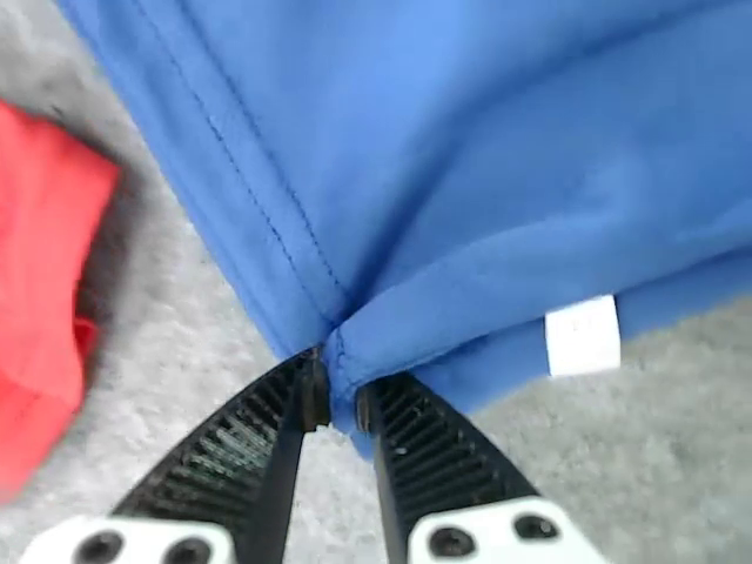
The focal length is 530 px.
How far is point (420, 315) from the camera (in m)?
0.114
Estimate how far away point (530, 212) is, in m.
0.111
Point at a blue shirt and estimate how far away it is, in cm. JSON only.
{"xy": [470, 176], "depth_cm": 11.2}
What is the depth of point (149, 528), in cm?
7.4
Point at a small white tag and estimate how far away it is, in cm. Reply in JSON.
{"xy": [582, 335], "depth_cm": 11.8}
